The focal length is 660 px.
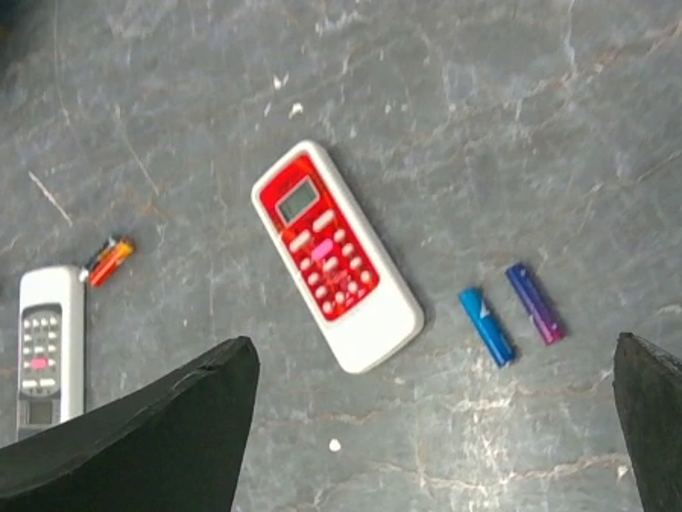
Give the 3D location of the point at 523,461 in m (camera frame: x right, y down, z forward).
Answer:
(0.090, 0.102, 0.313)

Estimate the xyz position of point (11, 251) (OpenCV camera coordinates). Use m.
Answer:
(-0.254, -0.003, 0.555)

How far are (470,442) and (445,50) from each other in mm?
213

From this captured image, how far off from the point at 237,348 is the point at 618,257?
0.222 metres

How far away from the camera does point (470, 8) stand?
14.12 inches

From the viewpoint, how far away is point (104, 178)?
505mm

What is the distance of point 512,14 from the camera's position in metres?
0.345

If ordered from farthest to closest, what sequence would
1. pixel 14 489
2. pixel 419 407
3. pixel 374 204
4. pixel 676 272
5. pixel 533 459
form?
pixel 374 204 → pixel 419 407 → pixel 533 459 → pixel 676 272 → pixel 14 489

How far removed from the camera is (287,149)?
16.37 inches

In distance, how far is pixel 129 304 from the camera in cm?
47.6

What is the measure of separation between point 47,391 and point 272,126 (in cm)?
24.4

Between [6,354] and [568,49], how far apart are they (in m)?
0.466

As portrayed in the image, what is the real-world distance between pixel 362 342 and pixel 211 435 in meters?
0.232

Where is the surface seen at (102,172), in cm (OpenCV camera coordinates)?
(-16.9, -6.0, 50.7)

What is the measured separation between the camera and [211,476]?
12.4cm

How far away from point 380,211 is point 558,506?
0.182m

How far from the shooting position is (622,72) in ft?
1.013

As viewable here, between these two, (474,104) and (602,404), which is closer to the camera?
(602,404)

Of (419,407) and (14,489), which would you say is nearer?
(14,489)

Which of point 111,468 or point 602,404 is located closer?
point 111,468

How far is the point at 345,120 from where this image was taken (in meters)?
0.396

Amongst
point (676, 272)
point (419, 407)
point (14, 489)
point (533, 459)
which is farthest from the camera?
point (419, 407)

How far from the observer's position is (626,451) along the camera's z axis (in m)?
0.286
